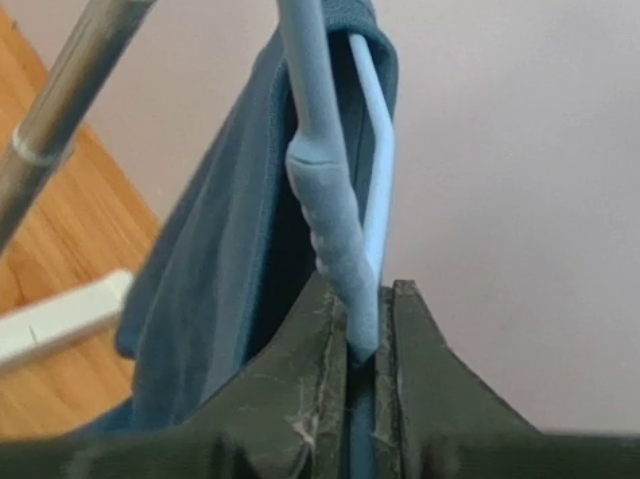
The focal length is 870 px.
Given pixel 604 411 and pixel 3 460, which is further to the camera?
pixel 604 411

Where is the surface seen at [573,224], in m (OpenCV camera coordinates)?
(0.158, -0.010, 0.532)

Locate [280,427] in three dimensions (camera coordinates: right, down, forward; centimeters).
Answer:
(-0.4, 1.8, 8.7)

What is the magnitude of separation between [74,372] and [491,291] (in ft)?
0.990

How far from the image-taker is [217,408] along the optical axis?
93 mm

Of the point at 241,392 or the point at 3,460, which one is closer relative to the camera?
the point at 3,460

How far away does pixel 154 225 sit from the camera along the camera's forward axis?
2.512ft

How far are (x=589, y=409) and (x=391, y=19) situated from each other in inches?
11.35

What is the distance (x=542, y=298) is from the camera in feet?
1.831

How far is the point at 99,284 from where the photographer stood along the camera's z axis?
0.670 metres

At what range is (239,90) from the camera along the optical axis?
26.69 inches

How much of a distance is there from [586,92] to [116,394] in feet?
1.280

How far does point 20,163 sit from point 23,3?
1.588ft

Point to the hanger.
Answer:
(321, 127)

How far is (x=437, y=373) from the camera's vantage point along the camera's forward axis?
0.102 meters

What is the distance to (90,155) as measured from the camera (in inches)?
30.60

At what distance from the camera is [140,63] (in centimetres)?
74.0

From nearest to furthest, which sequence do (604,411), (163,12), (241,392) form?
(241,392) < (604,411) < (163,12)
